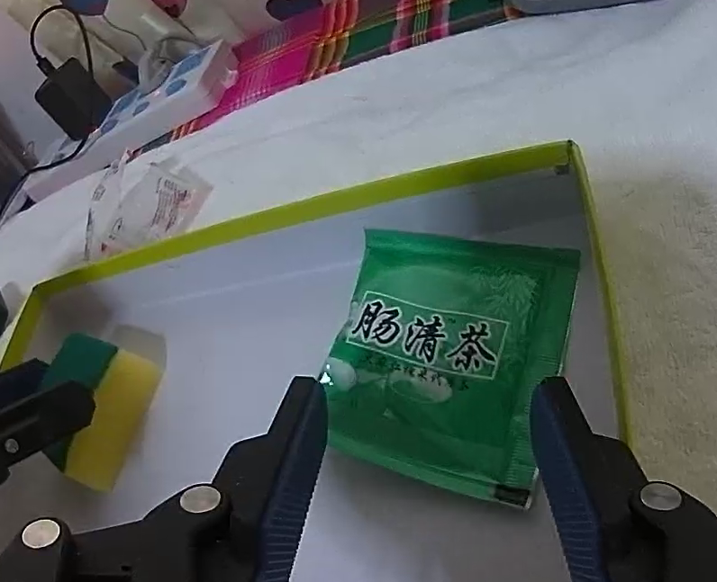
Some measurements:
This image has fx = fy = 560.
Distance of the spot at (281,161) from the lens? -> About 28.1 centimeters.
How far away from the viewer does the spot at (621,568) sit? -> It's 6.6 centimeters away.
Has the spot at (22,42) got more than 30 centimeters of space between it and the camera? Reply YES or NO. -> YES
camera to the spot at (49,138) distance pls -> Estimated at 51.4 centimeters.
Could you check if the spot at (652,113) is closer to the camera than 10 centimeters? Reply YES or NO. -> NO
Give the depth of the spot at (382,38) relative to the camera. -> 34.2 centimeters from the camera.
